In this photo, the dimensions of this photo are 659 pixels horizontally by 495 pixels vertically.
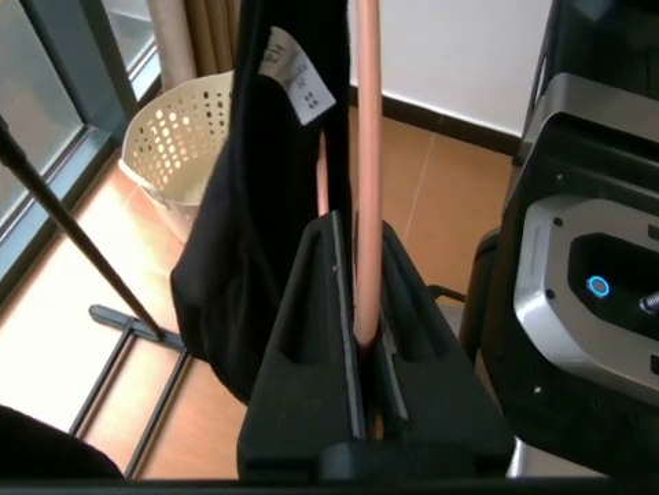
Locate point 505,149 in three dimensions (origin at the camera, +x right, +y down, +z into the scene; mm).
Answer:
(588, -329, 1502)

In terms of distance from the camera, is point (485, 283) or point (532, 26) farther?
point (532, 26)

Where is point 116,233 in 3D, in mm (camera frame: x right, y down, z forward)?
(-636, -43, 1302)

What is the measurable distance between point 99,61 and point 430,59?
931 mm

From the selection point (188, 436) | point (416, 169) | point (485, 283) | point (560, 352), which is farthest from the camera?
point (416, 169)

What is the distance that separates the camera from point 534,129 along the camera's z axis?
1.304 ft

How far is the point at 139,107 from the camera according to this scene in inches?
53.54

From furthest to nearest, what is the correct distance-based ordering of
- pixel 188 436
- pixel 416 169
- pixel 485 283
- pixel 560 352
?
pixel 416 169, pixel 188 436, pixel 485 283, pixel 560 352

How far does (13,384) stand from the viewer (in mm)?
1066

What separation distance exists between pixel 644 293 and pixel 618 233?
1.89 inches

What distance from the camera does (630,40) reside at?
1.403ft

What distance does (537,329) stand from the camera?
1.006 ft

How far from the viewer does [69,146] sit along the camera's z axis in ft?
4.435

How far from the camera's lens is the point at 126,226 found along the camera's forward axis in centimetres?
131.6

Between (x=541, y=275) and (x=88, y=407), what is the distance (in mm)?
1098

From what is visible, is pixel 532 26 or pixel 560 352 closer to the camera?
pixel 560 352

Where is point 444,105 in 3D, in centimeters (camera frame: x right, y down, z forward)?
(37.0, -46.1, 145.2)

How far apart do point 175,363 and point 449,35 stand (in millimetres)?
1162

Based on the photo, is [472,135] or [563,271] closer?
[563,271]

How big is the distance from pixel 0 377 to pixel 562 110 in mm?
1306

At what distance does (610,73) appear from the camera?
15.93 inches

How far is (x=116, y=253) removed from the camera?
50.03 inches

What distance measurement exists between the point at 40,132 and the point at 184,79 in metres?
0.439
